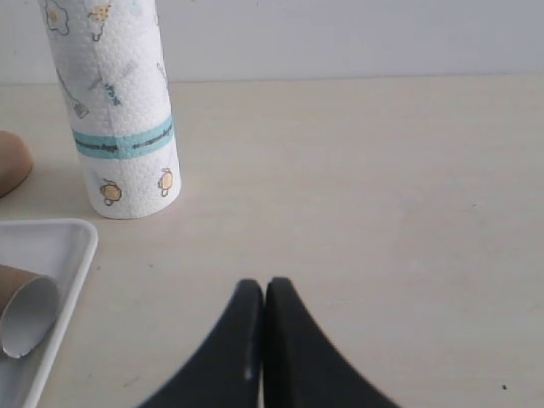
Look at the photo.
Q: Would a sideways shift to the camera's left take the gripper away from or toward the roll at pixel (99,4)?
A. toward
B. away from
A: A
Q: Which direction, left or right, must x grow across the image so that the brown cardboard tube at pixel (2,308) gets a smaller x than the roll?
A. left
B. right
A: B
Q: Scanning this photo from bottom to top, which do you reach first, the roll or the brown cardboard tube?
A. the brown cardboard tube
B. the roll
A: A
